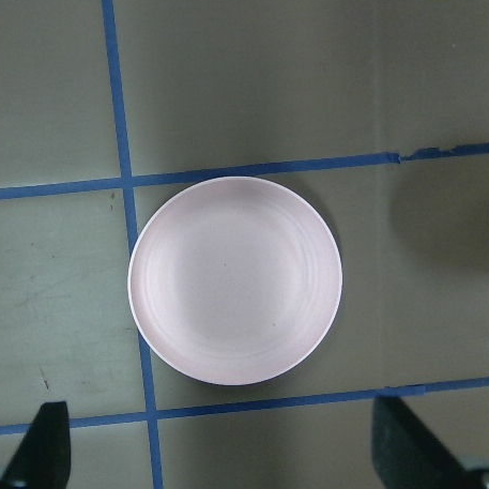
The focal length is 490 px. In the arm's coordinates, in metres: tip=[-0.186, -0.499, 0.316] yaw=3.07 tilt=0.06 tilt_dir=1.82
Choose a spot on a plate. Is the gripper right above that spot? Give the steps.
Plate: pixel (235, 269)
Going straight down, the gripper lands at: (185, 240)
Offset right in the picture: about 0.049 m
Offset up in the picture: about -0.030 m
Picture right, in the arm's axes = (cos(yaw), sin(yaw)) = (cos(3.07), sin(3.07)) = (-0.997, 0.072)
Picture up, in the arm's axes = (-sin(yaw), cos(yaw)) = (-0.072, -0.997)
Move = offset right * picture right + offset up * picture up = 0.049 * (-0.997, 0.072) + (-0.030) * (-0.072, -0.997) = (-0.047, 0.033) m
Goal = tip + move = (-0.186, -0.499) + (-0.047, 0.033) = (-0.233, -0.466) m
Length of the move = sqrt((-0.047)^2 + 0.033^2) = 0.057 m
Lined up (within 0.02 m)? 0.057 >= 0.02, so no
